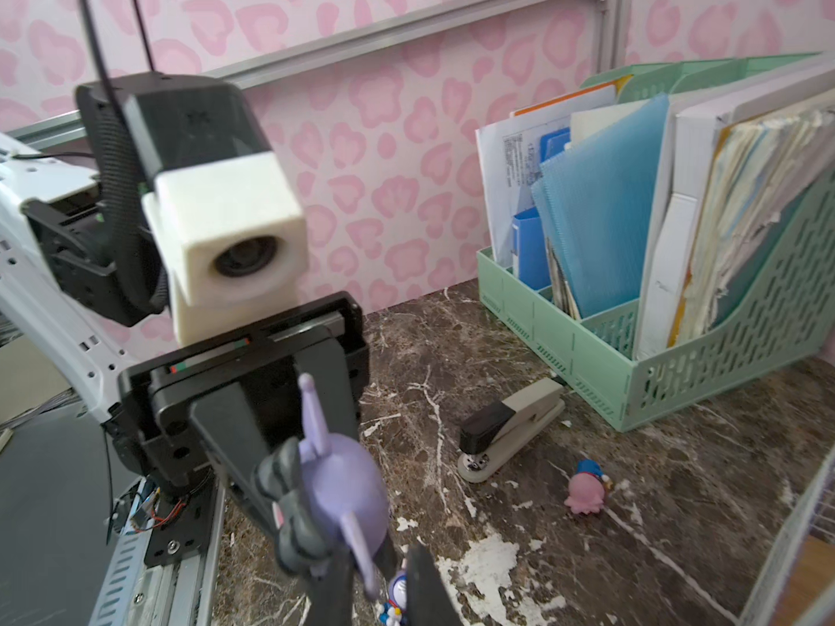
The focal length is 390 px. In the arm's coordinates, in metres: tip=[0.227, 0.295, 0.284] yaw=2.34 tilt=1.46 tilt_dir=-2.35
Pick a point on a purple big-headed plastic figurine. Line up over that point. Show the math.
Purple big-headed plastic figurine: pixel (341, 486)
Spot straight below the gripper: (380, 575)
Offset right in the picture ≈ -0.009 m
Offset up in the picture ≈ 0.018 m
Picture right, in the arm's axes = (cos(yaw), sin(yaw)) = (cos(2.34), sin(2.34)) = (-0.696, 0.718)
Picture up, in the arm's axes = (-sin(yaw), cos(yaw)) = (-0.718, -0.696)
Move = offset right × picture right + offset up × picture up = -0.009 × (-0.696, 0.718) + 0.018 × (-0.718, -0.696) = (-0.007, -0.019) m
Goal = tip + move = (0.227, 0.295) + (-0.007, -0.019) = (0.220, 0.276) m
Distance to move = √((-0.007)² + (-0.019)²) = 0.02025 m
Already lined up (within 0.02 m)? 0.02025 ≥ 0.02, so no
